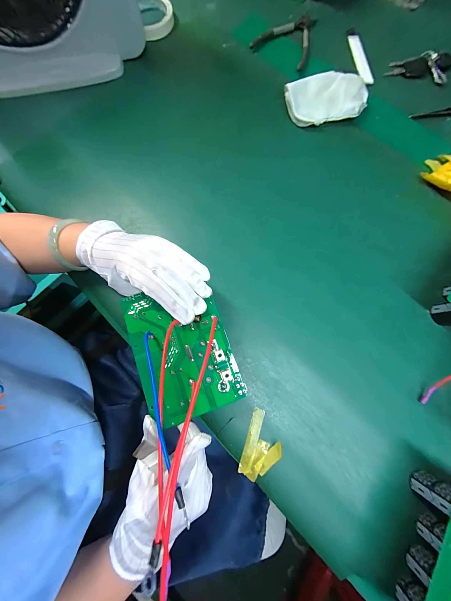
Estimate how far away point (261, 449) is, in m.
0.28
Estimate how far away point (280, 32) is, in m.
0.41
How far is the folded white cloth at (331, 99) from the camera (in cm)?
38.2
